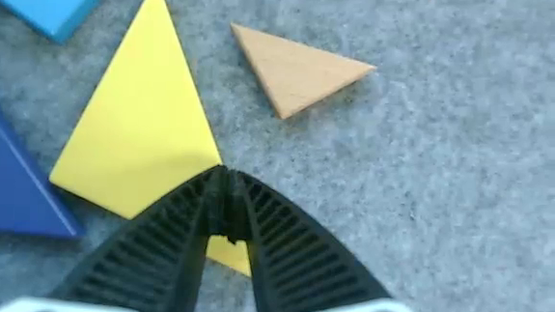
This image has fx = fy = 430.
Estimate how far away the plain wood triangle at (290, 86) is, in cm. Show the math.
Physical size ≈ 2.4 cm
Edges: (281, 118), (304, 43)
Size in pixels = √((304 − 281)² + (118 − 43)²) = 78 px
Distance from the camera = focal length × physical size / size in pixels = 430 × 2.4 / 78 = 13.2 cm
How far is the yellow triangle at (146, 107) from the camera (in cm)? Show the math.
Physical size ≈ 4.0 cm
Edges: (100, 81), (215, 145)
Size in pixels = √((215 − 100)² + (145 − 81)²) = 132 px
Distance from the camera = focal length × physical size / size in pixels = 430 × 4.0 / 132 = 13.0 cm
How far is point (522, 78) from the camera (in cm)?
14.7
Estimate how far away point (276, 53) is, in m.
0.134
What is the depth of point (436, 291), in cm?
13.5
